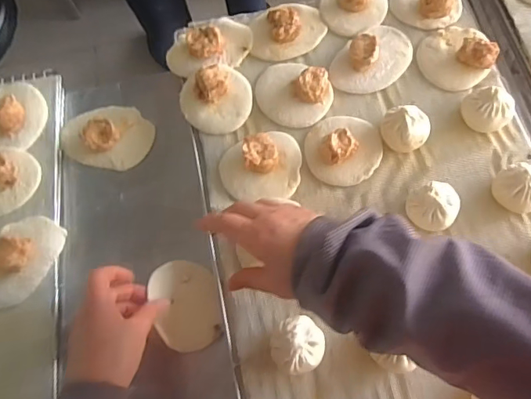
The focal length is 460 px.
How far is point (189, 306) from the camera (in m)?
0.541
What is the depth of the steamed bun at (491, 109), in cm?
54.2
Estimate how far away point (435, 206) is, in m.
0.484
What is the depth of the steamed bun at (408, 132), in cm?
53.7
